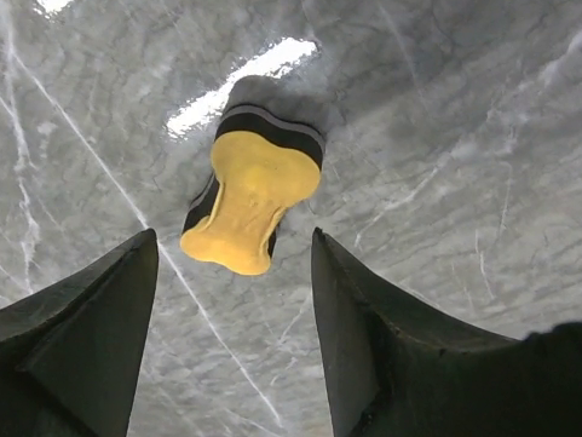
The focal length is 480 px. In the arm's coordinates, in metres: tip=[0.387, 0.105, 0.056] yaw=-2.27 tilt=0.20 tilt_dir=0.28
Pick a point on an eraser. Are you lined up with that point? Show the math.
Eraser: at (252, 200)
Where the gripper would land: (246, 191)
Error right in the picture ≈ 0.002 m
Error up in the picture ≈ -0.004 m
Picture right, in the arm's axes = (cos(yaw), sin(yaw)) = (cos(-2.27), sin(-2.27)) = (-0.644, -0.765)
Picture up, in the arm's axes = (-sin(yaw), cos(yaw)) = (0.765, -0.644)
Move = error right · picture right + error up · picture up = 0.002 · (-0.644, -0.765) + (-0.004) · (0.765, -0.644) = (-0.004, 0.001) m
Goal = tip + move = (0.387, 0.105) + (-0.004, 0.001) = (0.383, 0.106) m
Distance to move = √((-0.004)² + 0.001²) = 0.004 m
Lined up (within 0.02 m)? 0.004 < 0.02, so yes
